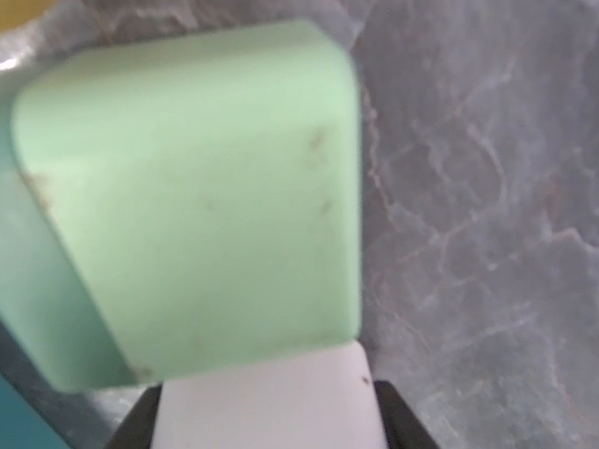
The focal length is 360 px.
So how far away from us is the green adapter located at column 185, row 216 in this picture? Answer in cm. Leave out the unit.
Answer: 3.7
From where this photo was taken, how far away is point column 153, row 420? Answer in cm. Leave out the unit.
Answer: 8.1
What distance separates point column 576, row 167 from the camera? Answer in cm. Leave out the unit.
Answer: 7.4
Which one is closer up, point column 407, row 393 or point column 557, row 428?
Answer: point column 407, row 393
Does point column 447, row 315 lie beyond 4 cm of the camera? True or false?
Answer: True
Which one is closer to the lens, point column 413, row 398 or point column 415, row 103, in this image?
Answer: point column 415, row 103
